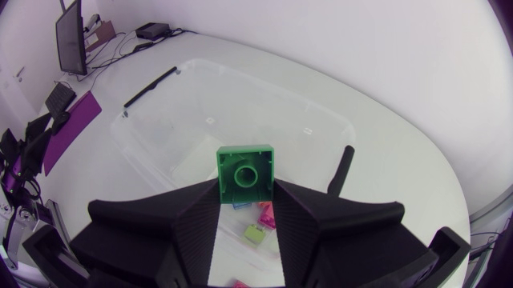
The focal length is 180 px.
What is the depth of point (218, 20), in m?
0.65
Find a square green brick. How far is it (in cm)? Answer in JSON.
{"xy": [244, 161], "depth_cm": 10.7}
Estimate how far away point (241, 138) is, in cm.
34.7
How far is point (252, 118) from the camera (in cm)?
29.5
